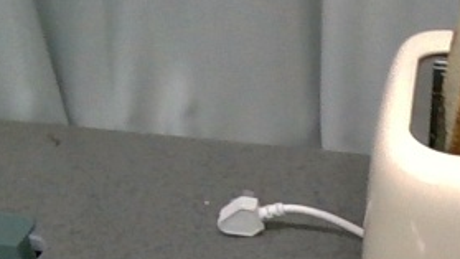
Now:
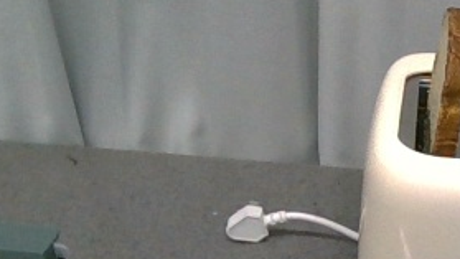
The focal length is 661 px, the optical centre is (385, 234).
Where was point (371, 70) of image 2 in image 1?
[380, 47]
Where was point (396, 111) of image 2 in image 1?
[408, 98]
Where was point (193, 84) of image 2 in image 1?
[185, 60]
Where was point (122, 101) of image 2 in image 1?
[109, 77]
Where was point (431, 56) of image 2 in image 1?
[448, 35]
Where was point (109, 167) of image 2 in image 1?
[94, 149]
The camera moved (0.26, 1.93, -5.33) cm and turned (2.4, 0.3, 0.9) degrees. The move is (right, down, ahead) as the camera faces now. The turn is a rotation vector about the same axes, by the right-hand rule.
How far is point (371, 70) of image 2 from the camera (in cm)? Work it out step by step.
In image 1: (380, 47)
Lens distortion: small
Corrected for the turn = (380, 47) rotated by (-2.4, -0.3, -0.9) degrees = (374, 77)
Parallax in y = 77 - 70 = 7 px, too small to triangulate
Estimated depth ~ 68.0 cm
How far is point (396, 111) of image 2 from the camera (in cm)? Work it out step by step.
In image 1: (408, 98)
Lens distortion: small
Corrected for the turn = (408, 98) rotated by (-2.4, -0.3, -0.9) degrees = (402, 126)
Parallax in y = 126 - 111 = 15 px
Pixels from centre = 126 - 234 = -108 px
Depth = (focal length * move down - pixels from centre * move ahead) / parallax = (661 * 1.93 - (-108) * (-5.33)) / 15 = (1275.73 - 575.64) / 15 = 700.09 / 15 = 46.7 cm
